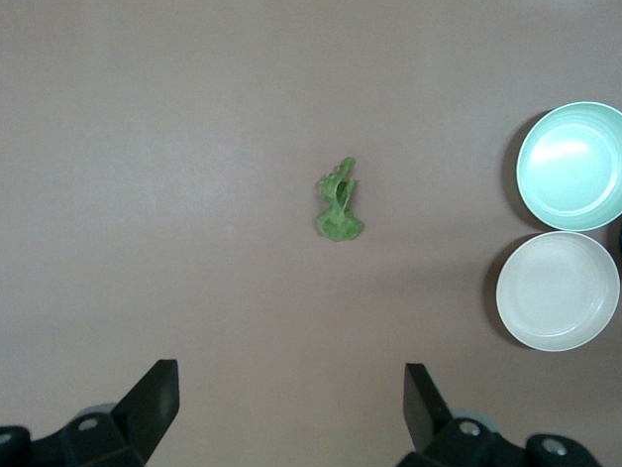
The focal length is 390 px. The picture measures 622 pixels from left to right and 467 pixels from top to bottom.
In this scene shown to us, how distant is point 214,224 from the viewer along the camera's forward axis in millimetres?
626

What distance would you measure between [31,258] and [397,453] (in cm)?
70.4

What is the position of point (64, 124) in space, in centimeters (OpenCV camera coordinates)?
(-39.3, -17.4, 61.4)

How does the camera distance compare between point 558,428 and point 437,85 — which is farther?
point 558,428

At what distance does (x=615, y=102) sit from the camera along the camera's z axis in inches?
23.53

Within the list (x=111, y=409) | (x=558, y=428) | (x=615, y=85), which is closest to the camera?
(x=111, y=409)

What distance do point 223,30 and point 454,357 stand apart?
648 mm

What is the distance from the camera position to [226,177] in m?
0.619

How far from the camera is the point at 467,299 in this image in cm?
63.1

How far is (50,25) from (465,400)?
0.905 m

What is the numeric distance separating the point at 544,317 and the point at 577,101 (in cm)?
35.1

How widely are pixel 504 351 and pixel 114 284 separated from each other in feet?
2.177

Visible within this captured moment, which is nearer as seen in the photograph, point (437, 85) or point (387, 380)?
point (437, 85)

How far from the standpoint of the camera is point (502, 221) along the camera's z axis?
0.618 m

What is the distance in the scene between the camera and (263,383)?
65.0 cm

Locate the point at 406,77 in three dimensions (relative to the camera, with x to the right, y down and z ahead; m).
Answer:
(0.150, -0.244, 0.600)

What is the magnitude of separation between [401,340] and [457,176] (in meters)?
0.284

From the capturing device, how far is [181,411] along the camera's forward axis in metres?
0.658

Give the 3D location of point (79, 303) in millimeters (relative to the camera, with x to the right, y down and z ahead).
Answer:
(-387, 118, 642)

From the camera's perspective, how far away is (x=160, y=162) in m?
0.618

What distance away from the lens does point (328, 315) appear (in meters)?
0.638

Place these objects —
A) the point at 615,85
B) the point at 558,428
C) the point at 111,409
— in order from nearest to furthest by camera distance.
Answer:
the point at 111,409 < the point at 615,85 < the point at 558,428

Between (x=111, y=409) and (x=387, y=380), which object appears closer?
(x=111, y=409)
